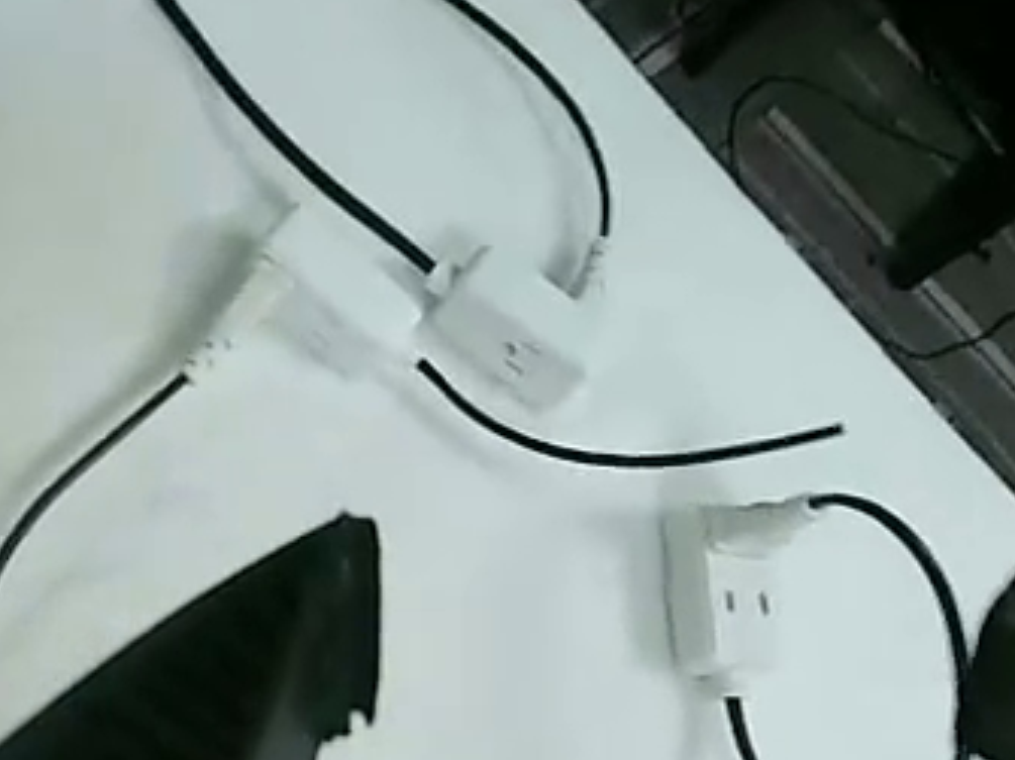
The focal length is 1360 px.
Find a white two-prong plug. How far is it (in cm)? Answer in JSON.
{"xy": [719, 549], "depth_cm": 40.9}
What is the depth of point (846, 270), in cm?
157.4
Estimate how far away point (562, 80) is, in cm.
48.1
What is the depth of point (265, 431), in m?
0.388
